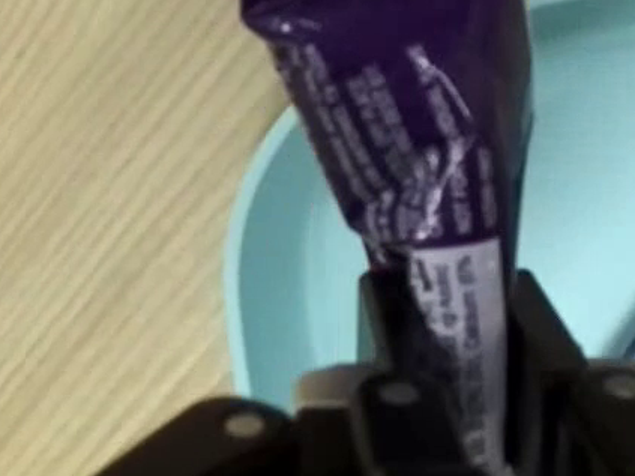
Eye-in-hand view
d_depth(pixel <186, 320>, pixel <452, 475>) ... 18.6 cm
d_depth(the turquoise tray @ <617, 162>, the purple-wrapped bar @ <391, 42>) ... 13.1 cm
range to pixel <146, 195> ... 28.0 cm
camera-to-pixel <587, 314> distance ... 27.7 cm
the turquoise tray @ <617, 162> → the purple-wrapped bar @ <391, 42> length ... 14.5 cm
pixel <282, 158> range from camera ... 24.6 cm
